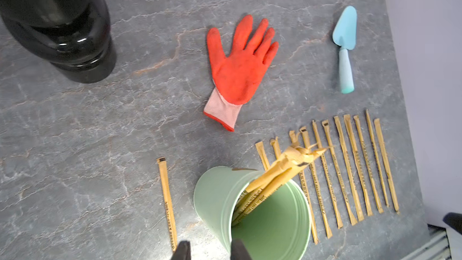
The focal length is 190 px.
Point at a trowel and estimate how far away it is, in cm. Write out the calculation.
Pixel: (345, 30)
Edges: (342, 92), (345, 8)
Size in the image = √((345 − 342)² + (92 − 8)²) = 84 px
True size ≈ 19.5 cm
Depth = focal length × true size / size in the image = 190 × 19.5 / 84 = 44.1 cm
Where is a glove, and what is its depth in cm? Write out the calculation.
Pixel: (238, 71)
Edges: (204, 112), (252, 24)
Size in the image = √((252 − 204)² + (112 − 24)²) = 100 px
True size ≈ 20.0 cm
Depth = focal length × true size / size in the image = 190 × 20.0 / 100 = 38.0 cm
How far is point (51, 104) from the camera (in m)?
0.28
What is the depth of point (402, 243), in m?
0.49
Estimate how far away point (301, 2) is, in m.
0.43
